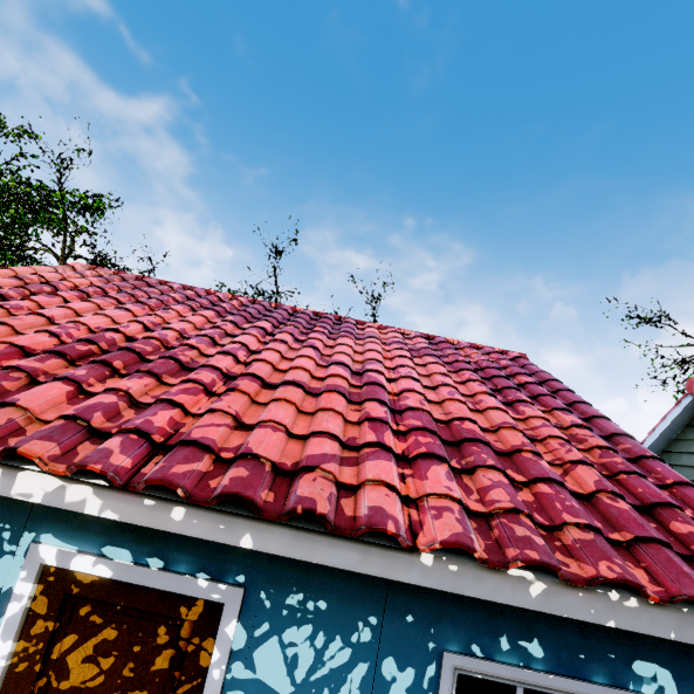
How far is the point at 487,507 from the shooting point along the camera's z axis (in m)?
3.02

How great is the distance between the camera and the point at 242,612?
2.95 m

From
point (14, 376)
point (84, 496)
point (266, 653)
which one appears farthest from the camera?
point (14, 376)

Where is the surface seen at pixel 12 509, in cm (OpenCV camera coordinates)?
(-277, 135, 302)

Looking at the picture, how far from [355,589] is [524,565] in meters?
1.31

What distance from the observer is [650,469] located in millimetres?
4244

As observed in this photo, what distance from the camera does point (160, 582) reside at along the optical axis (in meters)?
2.93

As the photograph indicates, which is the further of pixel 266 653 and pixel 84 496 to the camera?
pixel 266 653

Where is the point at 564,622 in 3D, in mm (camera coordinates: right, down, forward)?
(1753, 2222, 3059)

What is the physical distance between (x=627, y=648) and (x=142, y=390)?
15.5 ft

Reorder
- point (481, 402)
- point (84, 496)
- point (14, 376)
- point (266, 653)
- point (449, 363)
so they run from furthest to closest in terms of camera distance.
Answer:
point (449, 363)
point (481, 402)
point (14, 376)
point (266, 653)
point (84, 496)

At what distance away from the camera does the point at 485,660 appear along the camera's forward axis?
116 inches

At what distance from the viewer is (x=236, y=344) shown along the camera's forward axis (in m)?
5.26

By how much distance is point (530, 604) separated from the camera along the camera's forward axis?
2.51m

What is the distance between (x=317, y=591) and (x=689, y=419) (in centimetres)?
799

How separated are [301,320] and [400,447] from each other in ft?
13.9

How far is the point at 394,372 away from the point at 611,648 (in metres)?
3.61

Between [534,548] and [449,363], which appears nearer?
[534,548]

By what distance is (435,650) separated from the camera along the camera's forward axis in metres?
2.96

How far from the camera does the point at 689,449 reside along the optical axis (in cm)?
717

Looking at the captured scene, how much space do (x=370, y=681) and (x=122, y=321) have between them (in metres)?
5.27

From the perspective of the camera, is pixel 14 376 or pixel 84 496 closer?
pixel 84 496

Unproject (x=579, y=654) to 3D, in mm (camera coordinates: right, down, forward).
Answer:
(1845, 2447, 3012)
